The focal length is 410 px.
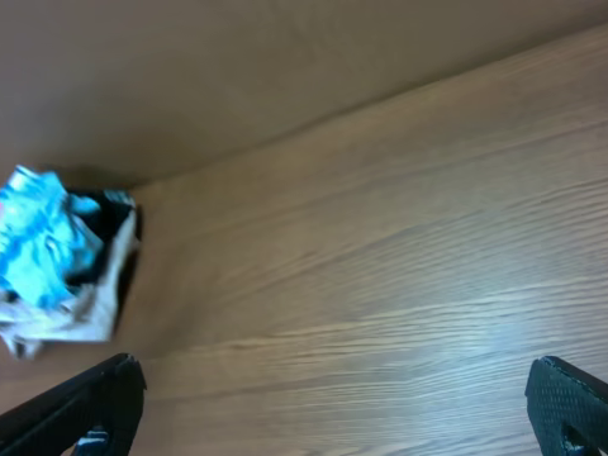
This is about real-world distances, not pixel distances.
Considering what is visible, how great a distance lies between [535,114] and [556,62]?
0.325ft

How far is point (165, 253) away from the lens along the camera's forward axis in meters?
0.816

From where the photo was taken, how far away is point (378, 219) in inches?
24.96

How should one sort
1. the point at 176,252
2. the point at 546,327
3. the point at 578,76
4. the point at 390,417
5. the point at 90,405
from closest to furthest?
the point at 90,405 → the point at 546,327 → the point at 390,417 → the point at 578,76 → the point at 176,252

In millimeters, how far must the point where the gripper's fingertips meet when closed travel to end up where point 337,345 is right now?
509

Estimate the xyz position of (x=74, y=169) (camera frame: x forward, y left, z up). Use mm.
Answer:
(859, 461, 119)

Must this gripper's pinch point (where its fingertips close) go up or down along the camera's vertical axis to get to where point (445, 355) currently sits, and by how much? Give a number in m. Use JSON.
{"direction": "down", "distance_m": 0.128}

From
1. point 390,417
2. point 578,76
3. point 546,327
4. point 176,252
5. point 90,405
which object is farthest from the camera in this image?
point 176,252

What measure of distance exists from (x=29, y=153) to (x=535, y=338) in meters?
0.899

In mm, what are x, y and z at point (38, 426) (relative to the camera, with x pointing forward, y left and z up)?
(66, 41, -31)

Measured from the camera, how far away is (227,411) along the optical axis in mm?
623

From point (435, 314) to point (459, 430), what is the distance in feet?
0.459

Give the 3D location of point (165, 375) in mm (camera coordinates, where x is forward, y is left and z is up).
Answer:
(700, 229, -245)

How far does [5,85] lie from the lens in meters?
0.639

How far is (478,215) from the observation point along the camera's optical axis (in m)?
0.564

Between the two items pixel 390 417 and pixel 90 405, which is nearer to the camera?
pixel 90 405

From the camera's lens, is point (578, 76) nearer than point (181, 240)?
Yes

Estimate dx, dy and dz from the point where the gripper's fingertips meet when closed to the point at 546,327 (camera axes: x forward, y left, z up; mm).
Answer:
(377, -285, -85)

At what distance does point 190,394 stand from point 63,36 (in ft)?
1.786

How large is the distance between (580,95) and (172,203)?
74.7 cm

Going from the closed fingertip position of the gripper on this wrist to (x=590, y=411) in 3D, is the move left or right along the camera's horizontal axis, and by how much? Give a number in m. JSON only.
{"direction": "right", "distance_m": 0.044}

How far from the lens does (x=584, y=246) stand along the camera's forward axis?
19.13 inches

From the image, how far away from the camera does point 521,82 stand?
0.614 m

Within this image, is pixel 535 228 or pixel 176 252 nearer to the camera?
pixel 535 228

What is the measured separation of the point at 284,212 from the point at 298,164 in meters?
0.097

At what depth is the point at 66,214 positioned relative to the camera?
0.717 metres

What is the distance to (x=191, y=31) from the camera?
1.852 feet
